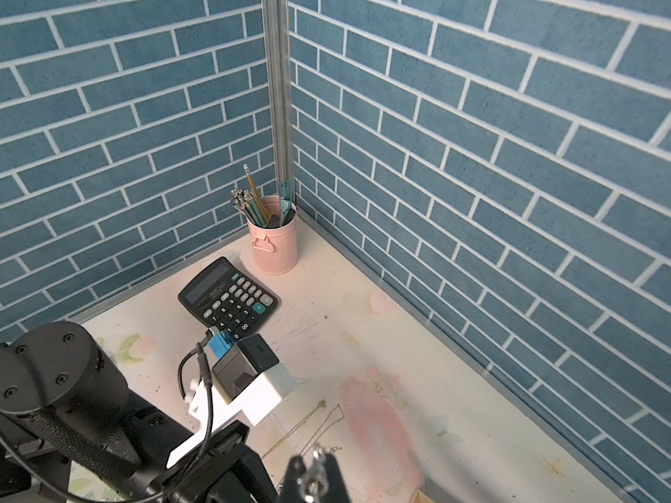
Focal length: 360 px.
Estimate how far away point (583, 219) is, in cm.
38.7
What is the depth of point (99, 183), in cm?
60.0
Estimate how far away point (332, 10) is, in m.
0.535
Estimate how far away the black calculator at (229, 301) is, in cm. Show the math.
True size: about 14.8 cm
Endpoints: (199, 274), (258, 327)
Apparent size = sqrt((258 - 199)^2 + (327 - 274)^2) = 79 px
Distance = focal length * true size / apparent size = 360 * 14.8 / 79 = 67.4 cm
